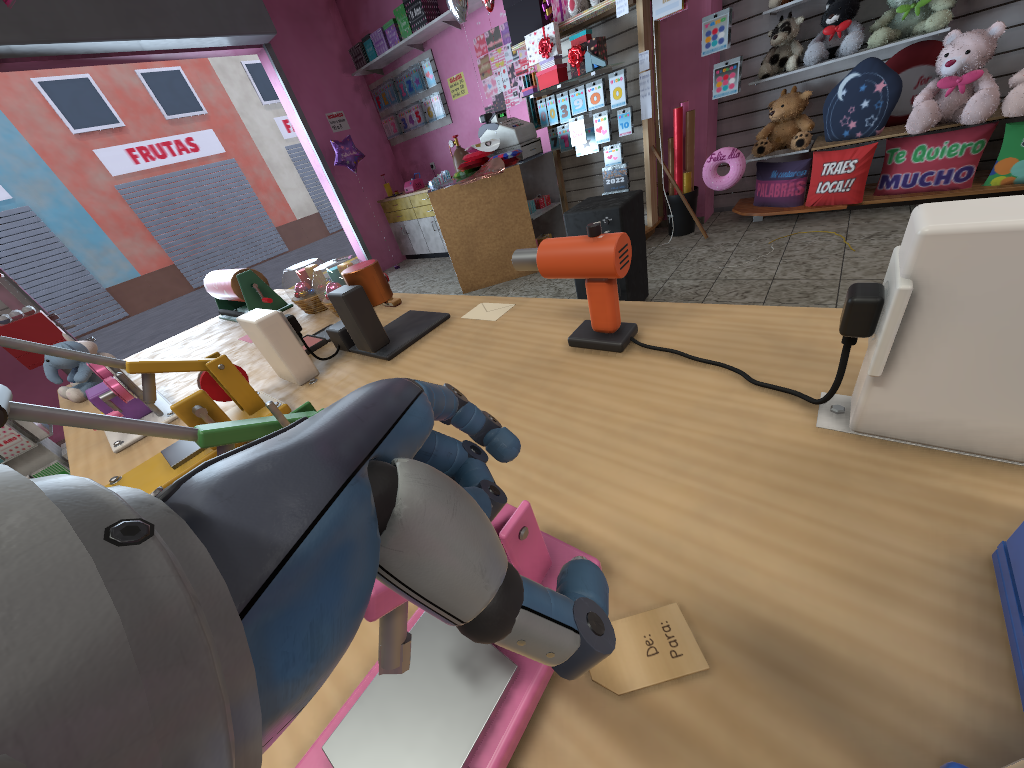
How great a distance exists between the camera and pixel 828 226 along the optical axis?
280.1cm

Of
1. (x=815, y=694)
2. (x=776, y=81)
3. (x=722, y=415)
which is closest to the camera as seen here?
(x=815, y=694)

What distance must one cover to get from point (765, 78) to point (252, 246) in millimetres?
11720

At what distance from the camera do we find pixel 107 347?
632.1 centimetres

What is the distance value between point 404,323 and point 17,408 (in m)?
0.652

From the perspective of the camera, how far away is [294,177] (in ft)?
34.888

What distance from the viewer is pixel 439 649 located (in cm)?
27.7

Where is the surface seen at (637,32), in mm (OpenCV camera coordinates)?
(932, -2610, 2731)

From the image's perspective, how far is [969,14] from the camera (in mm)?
2321

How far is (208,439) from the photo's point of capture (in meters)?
0.383

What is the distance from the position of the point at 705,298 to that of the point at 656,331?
212.8 centimetres

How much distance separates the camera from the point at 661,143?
3.264 m

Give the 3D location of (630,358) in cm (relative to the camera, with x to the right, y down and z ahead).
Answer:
(18.3, -3.9, 56.7)

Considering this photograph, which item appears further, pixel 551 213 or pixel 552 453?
pixel 551 213

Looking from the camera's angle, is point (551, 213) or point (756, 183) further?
point (551, 213)

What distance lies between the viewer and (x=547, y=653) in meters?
0.089

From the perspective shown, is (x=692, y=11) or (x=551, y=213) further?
(x=551, y=213)

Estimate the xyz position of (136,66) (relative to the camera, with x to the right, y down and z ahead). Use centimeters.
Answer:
(-815.1, -689.2, 798.4)

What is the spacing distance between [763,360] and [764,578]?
30.2 cm

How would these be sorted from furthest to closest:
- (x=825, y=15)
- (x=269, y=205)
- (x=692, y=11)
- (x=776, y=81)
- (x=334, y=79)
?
(x=269, y=205) → (x=334, y=79) → (x=776, y=81) → (x=692, y=11) → (x=825, y=15)

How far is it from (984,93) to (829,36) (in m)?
1.010

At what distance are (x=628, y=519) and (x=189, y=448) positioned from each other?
730 millimetres

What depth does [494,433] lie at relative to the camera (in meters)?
0.164
